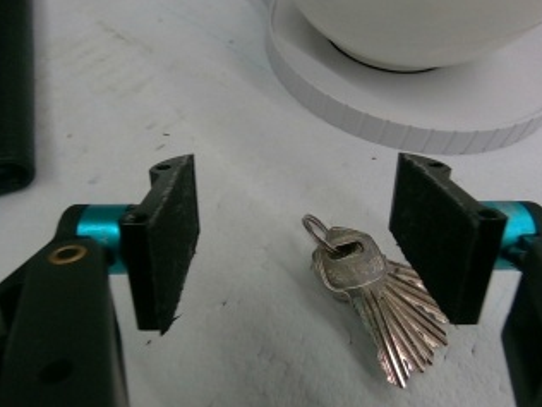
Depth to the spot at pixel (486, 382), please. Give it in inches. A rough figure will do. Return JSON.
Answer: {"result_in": 5}
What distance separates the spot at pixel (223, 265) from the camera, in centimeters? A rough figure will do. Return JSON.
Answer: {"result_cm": 14}
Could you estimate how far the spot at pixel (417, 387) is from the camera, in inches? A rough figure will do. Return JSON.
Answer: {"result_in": 5}
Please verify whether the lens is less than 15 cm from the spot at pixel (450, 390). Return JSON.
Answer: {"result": true}
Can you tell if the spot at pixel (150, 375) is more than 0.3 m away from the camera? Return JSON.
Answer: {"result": false}
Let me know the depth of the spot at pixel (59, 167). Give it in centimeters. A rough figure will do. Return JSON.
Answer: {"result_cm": 16}
